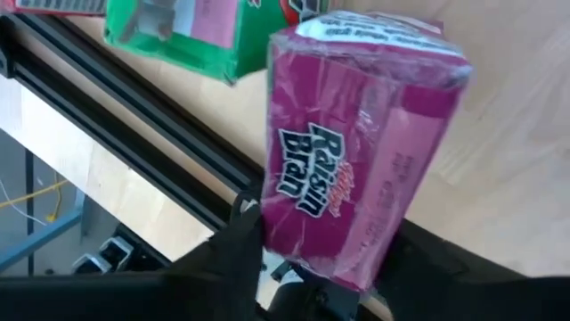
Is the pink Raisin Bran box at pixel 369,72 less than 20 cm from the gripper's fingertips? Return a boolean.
True

